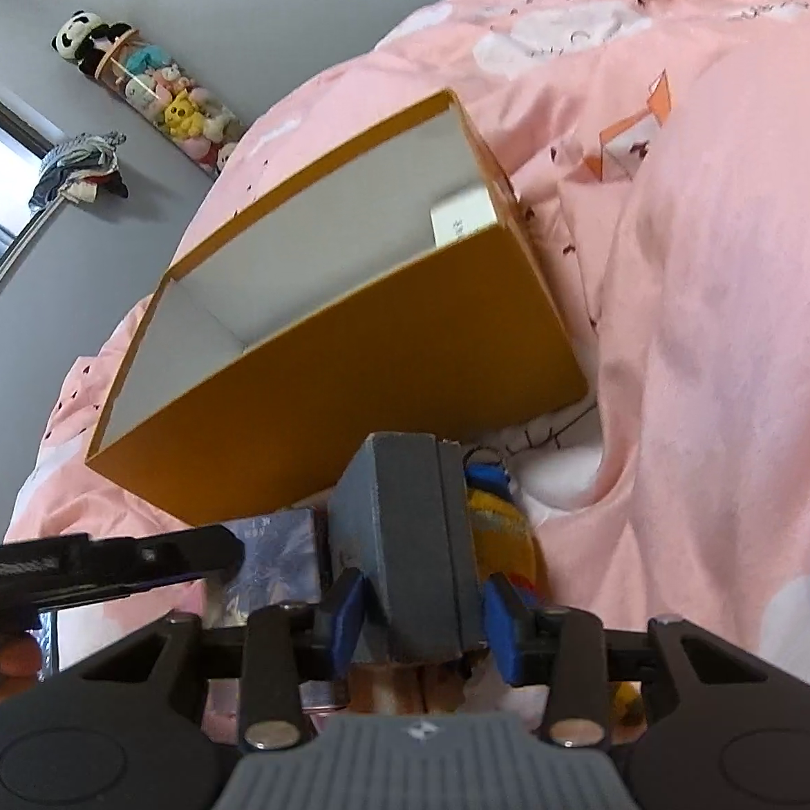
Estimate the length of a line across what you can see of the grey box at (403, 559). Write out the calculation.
Real size ≈ 6.4 cm
Edge pixels: (386, 432), (417, 664)
Size in the image = √((417 - 386)² + (664 - 432)²) = 234 px
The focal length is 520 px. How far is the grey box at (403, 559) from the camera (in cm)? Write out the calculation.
Distance = focal length · real size / size in the image = 520 · 6.4 / 234 = 14.2 cm
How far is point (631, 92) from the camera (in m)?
0.28
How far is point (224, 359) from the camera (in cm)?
45.2
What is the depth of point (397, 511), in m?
0.14
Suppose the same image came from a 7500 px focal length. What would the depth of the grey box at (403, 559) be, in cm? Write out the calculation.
Distance = focal length · real size / size in the image = 7500 · 6.4 / 234 = 205.1 cm
